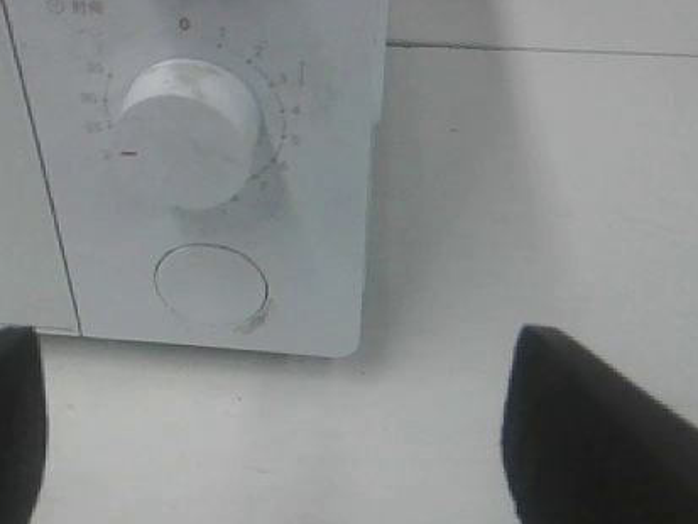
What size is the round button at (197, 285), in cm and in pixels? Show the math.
Actual size ≈ 3.6 cm
Endpoints: (156, 285), (267, 285)
Size in the image = 267 − 156 = 111 px
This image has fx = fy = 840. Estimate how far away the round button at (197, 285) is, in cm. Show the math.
Depth = focal length × actual size ÷ size in the image = 840 × 3.6 ÷ 111 = 27.2 cm
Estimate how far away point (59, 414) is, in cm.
27.9
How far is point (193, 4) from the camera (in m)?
0.206
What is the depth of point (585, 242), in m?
0.350
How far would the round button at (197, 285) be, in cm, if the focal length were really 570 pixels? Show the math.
Depth = focal length × actual size ÷ size in the image = 570 × 3.6 ÷ 111 = 18.5 cm
